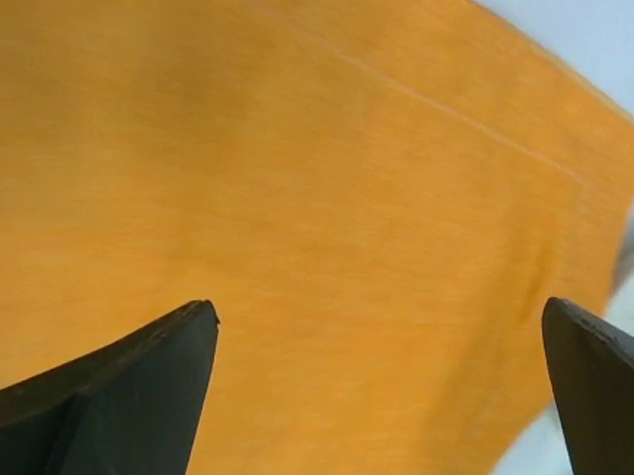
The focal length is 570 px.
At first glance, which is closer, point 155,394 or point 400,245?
point 155,394

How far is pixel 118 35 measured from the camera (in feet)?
0.59

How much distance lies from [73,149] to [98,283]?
1.89 inches

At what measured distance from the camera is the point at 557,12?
0.861 feet

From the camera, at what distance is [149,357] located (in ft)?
0.36

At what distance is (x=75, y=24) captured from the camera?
0.17m

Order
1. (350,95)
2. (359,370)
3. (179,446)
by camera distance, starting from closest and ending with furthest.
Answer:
(179,446)
(350,95)
(359,370)

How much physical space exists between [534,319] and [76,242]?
0.27 metres

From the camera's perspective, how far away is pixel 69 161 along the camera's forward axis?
7.31 inches

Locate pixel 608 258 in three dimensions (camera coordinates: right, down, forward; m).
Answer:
(0.197, 0.014, 0.366)

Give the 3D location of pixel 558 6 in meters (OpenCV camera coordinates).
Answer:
(0.116, -0.111, 0.261)

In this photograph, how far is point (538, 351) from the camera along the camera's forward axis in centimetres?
36.8

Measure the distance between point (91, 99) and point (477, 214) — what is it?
186mm

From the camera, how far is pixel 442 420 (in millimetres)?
341

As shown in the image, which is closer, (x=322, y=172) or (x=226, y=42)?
(x=226, y=42)

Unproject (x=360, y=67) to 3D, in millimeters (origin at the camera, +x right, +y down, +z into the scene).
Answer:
(17, -66, 222)

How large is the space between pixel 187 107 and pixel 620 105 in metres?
0.25

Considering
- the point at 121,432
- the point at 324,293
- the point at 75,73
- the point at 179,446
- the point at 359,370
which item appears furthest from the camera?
the point at 359,370

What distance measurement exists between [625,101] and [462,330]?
0.536ft

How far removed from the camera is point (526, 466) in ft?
1.40

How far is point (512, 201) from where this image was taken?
295 millimetres

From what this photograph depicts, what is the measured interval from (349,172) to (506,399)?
0.720 feet

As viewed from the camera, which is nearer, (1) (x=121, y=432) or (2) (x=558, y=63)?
(1) (x=121, y=432)
